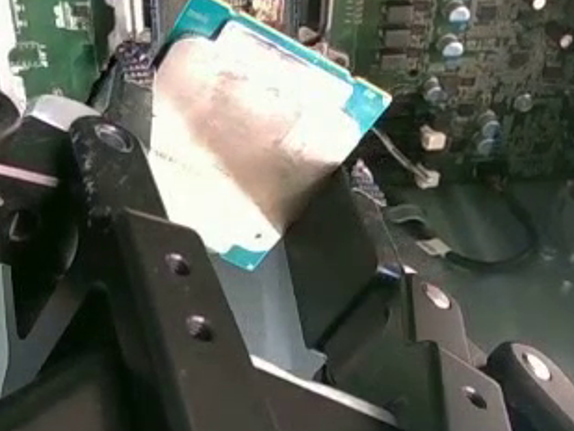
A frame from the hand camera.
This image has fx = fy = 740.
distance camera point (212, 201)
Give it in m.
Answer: Roughly 0.142 m.
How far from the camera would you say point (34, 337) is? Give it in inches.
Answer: 3.9 in from the camera.
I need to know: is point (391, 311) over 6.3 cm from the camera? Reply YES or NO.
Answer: YES
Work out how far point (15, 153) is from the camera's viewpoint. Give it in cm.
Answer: Roughly 10.4 cm from the viewpoint.
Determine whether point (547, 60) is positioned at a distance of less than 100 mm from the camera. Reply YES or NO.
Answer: NO
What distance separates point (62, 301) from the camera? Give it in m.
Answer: 0.095 m, roughly.
